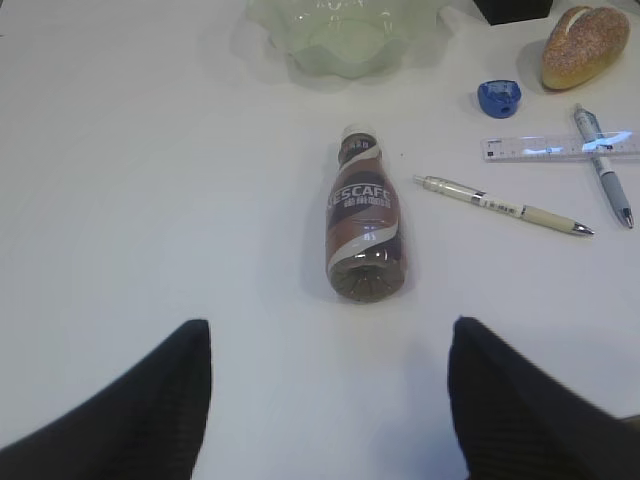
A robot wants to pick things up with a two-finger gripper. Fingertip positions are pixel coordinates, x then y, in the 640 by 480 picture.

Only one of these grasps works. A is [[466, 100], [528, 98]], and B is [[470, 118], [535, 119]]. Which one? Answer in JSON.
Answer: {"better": "A", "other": "slips"}

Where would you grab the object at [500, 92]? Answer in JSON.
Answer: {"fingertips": [[464, 95], [529, 107]]}

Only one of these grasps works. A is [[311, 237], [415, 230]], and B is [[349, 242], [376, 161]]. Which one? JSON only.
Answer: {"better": "A", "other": "too_narrow"}

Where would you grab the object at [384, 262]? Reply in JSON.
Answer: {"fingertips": [[313, 207], [411, 203]]}

